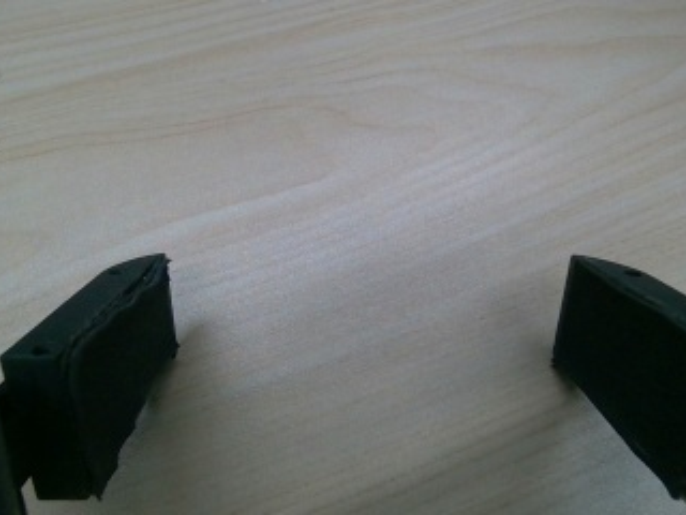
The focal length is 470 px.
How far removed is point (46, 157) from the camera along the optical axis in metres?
0.123

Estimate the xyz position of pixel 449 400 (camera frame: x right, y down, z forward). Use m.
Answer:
(0.022, 0.030, 0.097)

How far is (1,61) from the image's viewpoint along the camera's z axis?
14.0 centimetres

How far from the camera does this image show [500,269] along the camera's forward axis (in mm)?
111

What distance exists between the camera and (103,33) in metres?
0.147

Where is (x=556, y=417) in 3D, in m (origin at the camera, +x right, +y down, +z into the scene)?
(0.043, 0.033, 0.096)

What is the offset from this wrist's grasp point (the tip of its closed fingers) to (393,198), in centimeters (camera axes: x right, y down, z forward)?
(0.8, -2.3, 0.6)

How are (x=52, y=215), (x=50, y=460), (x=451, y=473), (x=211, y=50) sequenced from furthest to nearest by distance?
(x=211, y=50), (x=52, y=215), (x=451, y=473), (x=50, y=460)

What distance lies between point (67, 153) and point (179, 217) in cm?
4.0

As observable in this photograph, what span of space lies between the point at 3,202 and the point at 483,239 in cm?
12.2

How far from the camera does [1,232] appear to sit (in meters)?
0.112

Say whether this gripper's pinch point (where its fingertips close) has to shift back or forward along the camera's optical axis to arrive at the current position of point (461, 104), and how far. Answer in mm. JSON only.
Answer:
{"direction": "forward", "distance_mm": 22}

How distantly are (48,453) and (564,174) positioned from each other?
0.127 meters

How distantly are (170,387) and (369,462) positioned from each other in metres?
0.044

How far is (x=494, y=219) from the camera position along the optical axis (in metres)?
0.117

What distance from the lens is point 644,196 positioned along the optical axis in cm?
12.3

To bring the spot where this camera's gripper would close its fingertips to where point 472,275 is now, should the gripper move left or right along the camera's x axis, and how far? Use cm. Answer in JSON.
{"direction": "right", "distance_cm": 2.5}

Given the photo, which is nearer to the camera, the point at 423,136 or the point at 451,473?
the point at 451,473

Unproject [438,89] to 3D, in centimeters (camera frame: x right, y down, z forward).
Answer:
(2.8, -5.0, 13.8)

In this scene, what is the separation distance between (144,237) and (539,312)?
3.73 inches

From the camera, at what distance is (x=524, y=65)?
144 millimetres

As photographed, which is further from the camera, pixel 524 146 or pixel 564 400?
pixel 524 146

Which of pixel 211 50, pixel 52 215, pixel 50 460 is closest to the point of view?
pixel 50 460

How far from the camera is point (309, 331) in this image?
0.338ft

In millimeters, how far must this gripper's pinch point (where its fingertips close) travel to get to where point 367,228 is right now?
15

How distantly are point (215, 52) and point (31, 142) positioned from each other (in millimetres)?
60

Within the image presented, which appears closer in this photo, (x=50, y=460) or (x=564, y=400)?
(x=50, y=460)
